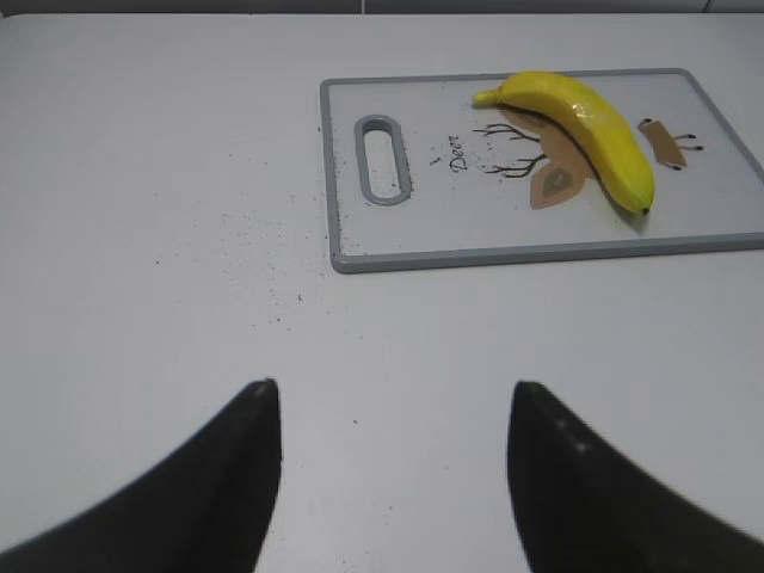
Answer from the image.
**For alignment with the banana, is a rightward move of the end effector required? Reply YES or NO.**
YES.

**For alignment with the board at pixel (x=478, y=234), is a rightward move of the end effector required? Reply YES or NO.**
YES.

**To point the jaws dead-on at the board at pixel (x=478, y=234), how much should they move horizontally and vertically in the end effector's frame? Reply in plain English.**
It's 6.5 centimetres right and 5.6 centimetres down in the gripper's frame.

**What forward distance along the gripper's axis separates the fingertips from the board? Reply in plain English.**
31.8 centimetres from the fingertips.

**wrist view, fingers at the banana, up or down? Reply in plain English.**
Move up in the image.

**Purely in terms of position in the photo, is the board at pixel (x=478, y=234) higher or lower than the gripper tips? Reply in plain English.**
In the photo, the board at pixel (x=478, y=234) appears higher than the gripper tips.

